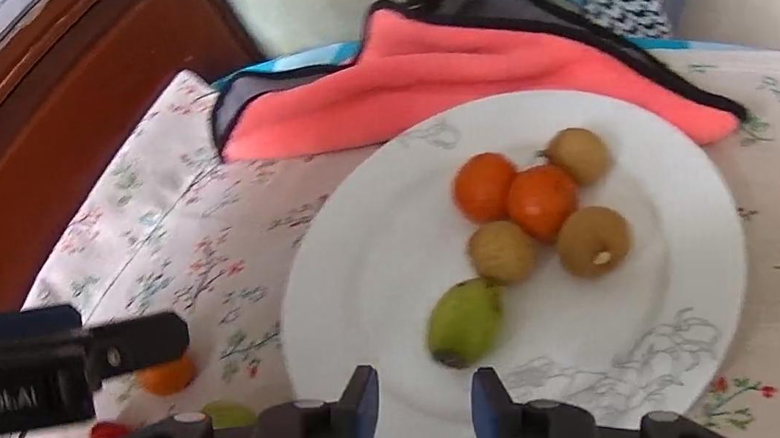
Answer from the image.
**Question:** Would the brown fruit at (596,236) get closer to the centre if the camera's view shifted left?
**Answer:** No

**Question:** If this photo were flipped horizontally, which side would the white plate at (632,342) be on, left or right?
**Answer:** Left

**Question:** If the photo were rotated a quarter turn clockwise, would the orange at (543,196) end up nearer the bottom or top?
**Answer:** Bottom

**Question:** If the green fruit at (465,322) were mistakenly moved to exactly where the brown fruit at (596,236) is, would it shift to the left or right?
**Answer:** Right

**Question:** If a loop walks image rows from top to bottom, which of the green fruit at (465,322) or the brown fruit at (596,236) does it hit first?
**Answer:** The brown fruit

